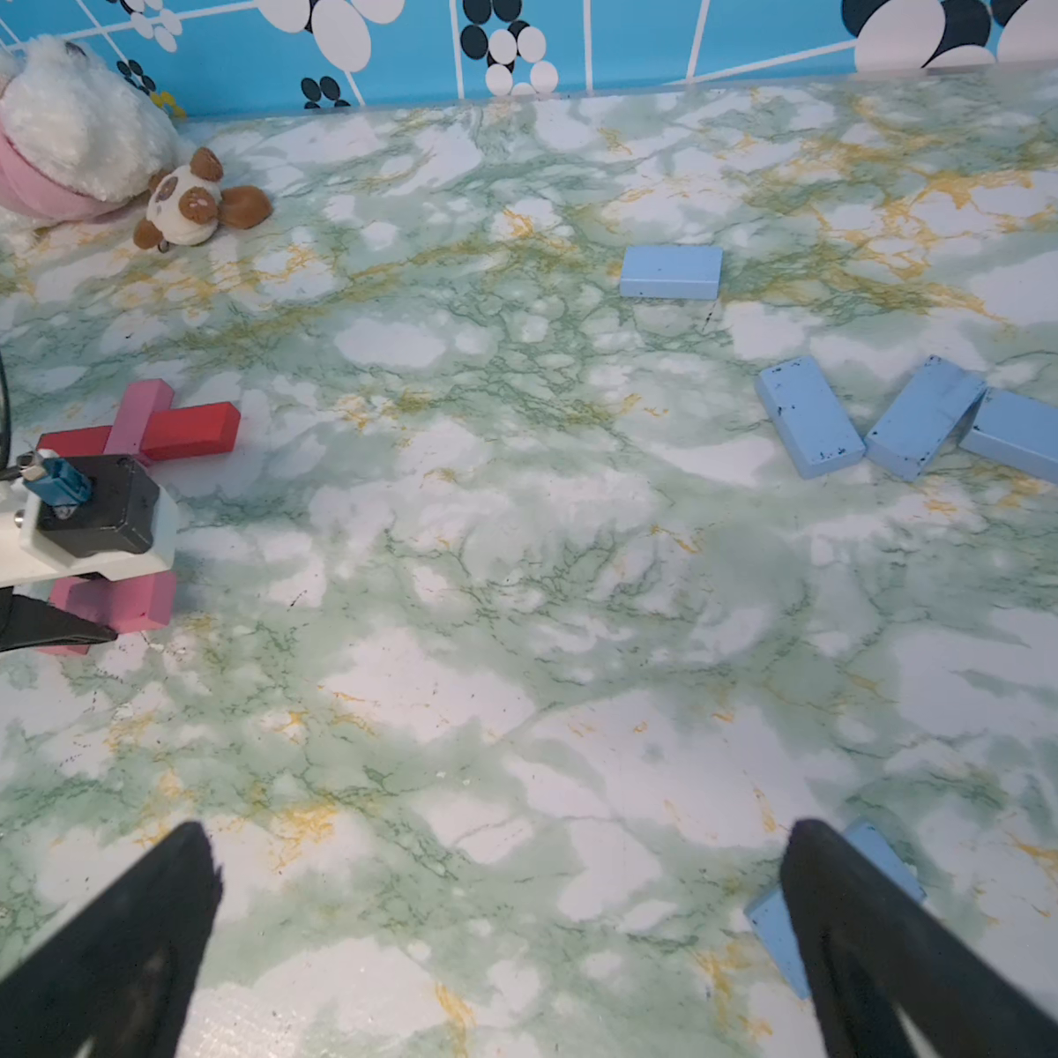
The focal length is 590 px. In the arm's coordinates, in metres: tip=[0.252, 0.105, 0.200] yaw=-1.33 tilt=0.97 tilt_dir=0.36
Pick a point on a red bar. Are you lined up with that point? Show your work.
Red bar: pixel (183, 431)
Where the gripper would land if lowered vertically: (562, 861)
Offset right in the picture: about -0.239 m
Offset up in the picture: about 0.236 m
Picture right, in the arm's axes = (cos(yaw), sin(yaw)) = (cos(-1.33), sin(-1.33)) = (0.238, -0.971)
Picture up, in the arm's axes = (-sin(yaw), cos(yaw)) = (0.971, 0.238)
Move = offset right * picture right + offset up * picture up = -0.239 * (0.238, -0.971) + 0.236 * (0.971, 0.238) = (0.172, 0.288) m
Target = tip + move = (0.252, 0.105) + (0.172, 0.288) = (0.424, 0.393) m
Length of the move = sqrt(0.172^2 + 0.288^2) = 0.335 m
Lined up (within 0.02 m)? 0.335 >= 0.02, so no
